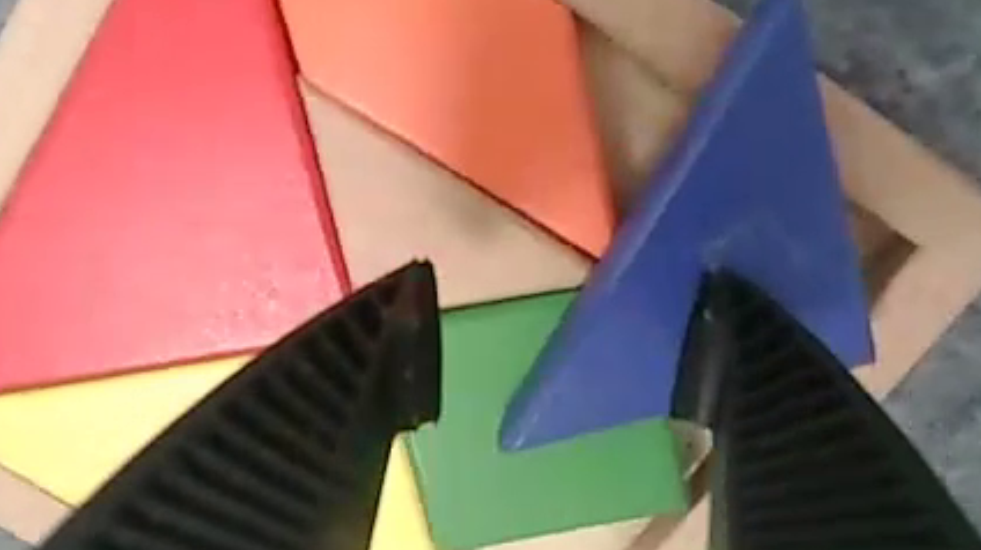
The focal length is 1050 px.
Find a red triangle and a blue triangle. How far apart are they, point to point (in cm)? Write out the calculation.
Red triangle: pixel (160, 236), depth: about 14.8 cm
Blue triangle: pixel (741, 197), depth: about 12.7 cm
Gap across the image: about 7.7 cm
Depth gap = 14.8 - 12.7 = 2.1 cm
Total distance = sqrt(gap across the image^2 + depth gap^2) = sqrt(7.7^2 + 2.1^2) = 8.0 cm
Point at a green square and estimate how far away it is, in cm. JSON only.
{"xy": [489, 498], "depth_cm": 14.8}
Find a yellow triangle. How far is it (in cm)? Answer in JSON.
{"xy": [68, 435], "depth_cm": 15.9}
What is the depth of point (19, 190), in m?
0.15
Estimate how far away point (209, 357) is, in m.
0.15
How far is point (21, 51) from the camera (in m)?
0.14
